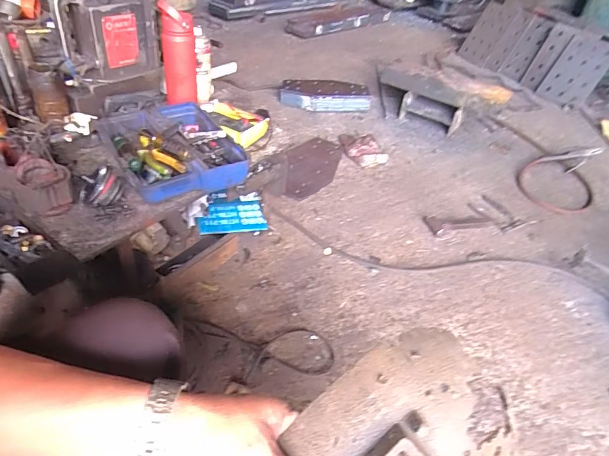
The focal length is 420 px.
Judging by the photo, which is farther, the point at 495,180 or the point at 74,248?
the point at 495,180

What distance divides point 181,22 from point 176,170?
37.1 centimetres

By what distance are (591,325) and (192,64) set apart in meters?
1.240

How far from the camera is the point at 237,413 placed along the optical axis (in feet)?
1.100

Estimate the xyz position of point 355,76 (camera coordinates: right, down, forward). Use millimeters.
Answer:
(289, -870, 2409)

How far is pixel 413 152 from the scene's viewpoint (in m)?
1.760

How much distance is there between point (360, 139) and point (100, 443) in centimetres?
151.8

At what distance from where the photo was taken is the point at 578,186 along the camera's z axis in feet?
5.573

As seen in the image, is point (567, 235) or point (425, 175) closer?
point (567, 235)

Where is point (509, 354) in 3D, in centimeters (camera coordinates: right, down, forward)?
(49.6, 30.7, 102.9)

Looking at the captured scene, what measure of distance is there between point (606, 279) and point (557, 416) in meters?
0.530

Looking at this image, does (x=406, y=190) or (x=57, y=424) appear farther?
(x=406, y=190)

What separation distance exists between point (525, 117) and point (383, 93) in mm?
767

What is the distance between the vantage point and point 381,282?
45.41 inches

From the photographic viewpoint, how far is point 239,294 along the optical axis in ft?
3.439

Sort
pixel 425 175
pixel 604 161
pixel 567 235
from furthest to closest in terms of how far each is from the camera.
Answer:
pixel 604 161, pixel 425 175, pixel 567 235

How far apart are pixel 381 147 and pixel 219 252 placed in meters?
0.919

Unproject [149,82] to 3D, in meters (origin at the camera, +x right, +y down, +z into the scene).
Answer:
(-0.402, -0.376, 1.068)

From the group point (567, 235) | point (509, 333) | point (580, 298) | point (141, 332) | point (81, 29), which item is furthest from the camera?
point (567, 235)

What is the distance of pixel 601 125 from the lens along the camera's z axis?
2.247 metres

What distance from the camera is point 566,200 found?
1607mm

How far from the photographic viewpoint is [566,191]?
1.662 metres

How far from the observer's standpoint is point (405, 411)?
0.336 metres
